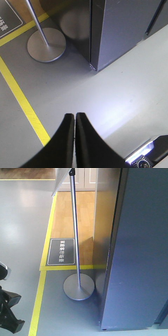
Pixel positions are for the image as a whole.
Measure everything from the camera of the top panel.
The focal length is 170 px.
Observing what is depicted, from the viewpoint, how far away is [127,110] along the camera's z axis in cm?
104.8

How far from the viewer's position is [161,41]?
1173mm

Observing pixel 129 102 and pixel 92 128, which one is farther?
pixel 129 102

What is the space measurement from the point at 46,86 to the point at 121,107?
483mm

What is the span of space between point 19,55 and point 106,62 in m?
0.595

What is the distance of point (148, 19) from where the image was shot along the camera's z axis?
3.103ft

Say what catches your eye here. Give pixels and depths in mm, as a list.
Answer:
- sign stand (46,45): 1155 mm

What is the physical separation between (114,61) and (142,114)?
370 millimetres

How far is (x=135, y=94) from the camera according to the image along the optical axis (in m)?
1.073

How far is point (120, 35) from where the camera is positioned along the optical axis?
86.1 centimetres

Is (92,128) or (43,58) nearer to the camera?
(92,128)

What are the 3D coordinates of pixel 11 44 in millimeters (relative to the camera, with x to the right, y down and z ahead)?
(-517, -281, 1185)

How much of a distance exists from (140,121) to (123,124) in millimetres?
98

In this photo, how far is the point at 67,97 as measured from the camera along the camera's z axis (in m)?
1.075

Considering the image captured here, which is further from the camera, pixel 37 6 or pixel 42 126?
pixel 37 6

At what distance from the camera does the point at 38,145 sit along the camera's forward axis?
1.000 meters

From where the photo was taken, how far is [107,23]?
682 millimetres

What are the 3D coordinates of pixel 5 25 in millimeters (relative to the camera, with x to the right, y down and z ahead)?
(-584, -436, 1238)
